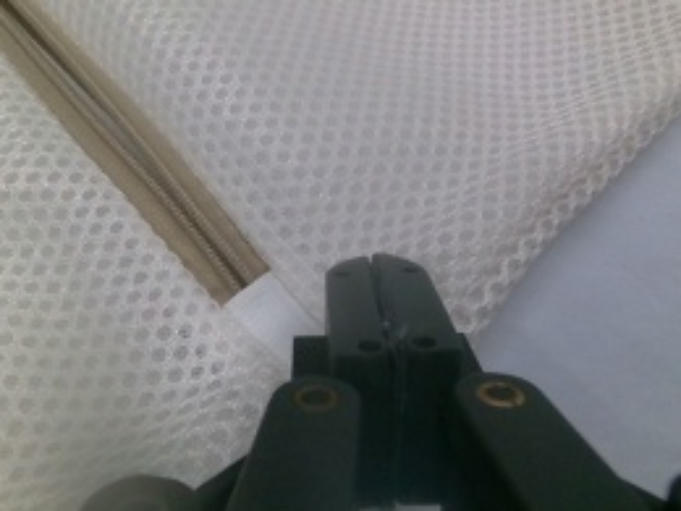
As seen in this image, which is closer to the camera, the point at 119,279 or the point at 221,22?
the point at 119,279

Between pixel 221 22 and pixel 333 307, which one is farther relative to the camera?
pixel 221 22

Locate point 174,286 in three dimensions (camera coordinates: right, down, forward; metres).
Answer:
(-0.028, 0.005, 0.096)

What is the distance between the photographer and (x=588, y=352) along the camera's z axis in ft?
0.385

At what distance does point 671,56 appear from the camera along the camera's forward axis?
0.409ft

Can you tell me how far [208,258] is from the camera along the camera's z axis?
0.100 m

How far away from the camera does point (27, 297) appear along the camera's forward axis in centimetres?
9.3

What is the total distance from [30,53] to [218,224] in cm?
8.1

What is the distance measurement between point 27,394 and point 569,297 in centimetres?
9.2

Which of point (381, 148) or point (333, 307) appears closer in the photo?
point (333, 307)

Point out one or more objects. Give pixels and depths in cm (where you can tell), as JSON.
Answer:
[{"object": "zipper", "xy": [119, 142], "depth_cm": 11.9}, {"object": "mesh", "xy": [423, 87]}]

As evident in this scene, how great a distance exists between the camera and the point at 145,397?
3.48 inches

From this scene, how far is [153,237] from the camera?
100 millimetres

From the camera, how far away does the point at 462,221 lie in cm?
10.1

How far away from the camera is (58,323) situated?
3.62 inches

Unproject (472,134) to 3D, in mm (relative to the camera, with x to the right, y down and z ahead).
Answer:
(26, -24, 116)

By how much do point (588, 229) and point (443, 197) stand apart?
26mm
